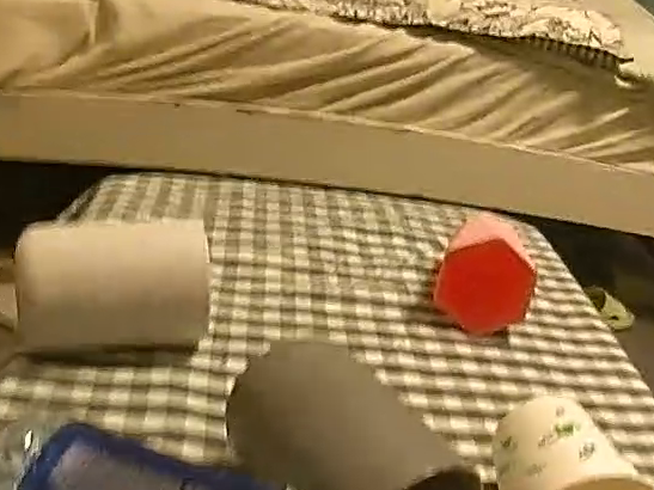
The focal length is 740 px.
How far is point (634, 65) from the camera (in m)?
1.231
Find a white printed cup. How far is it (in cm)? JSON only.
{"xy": [573, 464], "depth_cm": 27.5}
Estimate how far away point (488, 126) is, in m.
1.345
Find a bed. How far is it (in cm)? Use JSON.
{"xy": [305, 41], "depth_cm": 125.3}
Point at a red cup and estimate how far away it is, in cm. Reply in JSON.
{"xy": [482, 274], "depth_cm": 45.3}
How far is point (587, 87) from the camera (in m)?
1.299
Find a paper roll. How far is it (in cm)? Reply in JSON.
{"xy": [114, 283], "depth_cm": 36.7}
